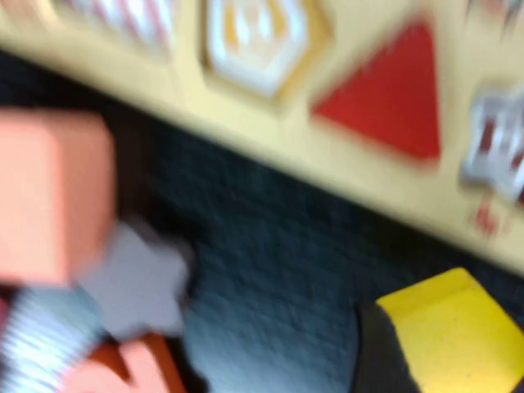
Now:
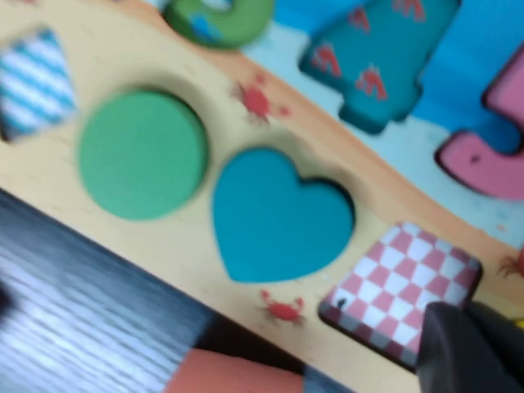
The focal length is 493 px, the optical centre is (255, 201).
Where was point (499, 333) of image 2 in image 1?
on the gripper
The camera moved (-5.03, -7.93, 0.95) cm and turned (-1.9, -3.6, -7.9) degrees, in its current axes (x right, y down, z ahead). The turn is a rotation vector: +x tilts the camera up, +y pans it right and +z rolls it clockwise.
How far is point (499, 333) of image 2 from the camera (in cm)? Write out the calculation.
In image 1: it moves with the camera, so can't triangulate
Depth by eye ≈ 9.5 cm
